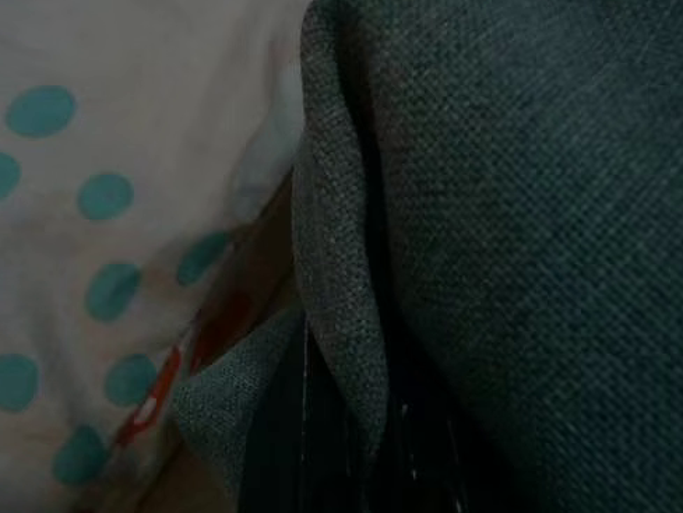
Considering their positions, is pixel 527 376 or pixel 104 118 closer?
pixel 527 376

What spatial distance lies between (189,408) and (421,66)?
0.078m

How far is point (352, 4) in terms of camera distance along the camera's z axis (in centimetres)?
6.4

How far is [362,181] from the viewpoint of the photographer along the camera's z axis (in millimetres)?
68

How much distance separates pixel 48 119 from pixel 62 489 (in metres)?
0.100

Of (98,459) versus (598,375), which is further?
(98,459)

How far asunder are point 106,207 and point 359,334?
0.364 feet

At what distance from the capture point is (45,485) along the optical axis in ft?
0.485

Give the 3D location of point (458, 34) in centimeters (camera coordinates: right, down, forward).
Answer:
(1.2, -2.4, 6.1)

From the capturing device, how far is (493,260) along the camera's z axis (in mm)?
59

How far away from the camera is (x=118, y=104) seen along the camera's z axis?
159mm

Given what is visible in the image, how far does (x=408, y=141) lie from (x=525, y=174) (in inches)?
0.49

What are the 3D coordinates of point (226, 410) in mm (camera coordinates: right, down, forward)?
(-20, 27, 101)

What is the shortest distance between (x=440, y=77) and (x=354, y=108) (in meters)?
0.012

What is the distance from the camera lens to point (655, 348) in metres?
0.055

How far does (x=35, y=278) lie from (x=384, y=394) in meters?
0.115

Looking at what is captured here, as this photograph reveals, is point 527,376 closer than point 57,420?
Yes

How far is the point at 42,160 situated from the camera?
0.487ft

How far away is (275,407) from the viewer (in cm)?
7.3

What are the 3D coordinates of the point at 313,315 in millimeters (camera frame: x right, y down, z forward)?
(-4, 8, 75)

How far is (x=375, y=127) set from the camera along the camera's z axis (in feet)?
0.217
